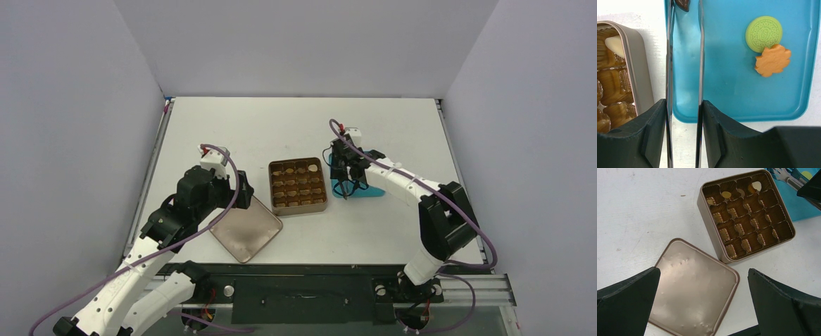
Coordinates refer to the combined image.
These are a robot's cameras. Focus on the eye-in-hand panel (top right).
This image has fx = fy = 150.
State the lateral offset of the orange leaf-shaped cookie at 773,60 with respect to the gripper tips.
Roughly 10.8 cm to the right.

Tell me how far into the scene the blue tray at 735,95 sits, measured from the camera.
Looks like 21.4 cm.

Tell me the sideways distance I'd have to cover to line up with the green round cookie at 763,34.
9.8 cm to the right to line up with the green round cookie at 763,34.

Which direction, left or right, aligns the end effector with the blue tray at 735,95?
Right, as far as I can tell.

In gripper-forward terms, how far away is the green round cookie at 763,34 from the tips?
Around 8.5 cm forward.

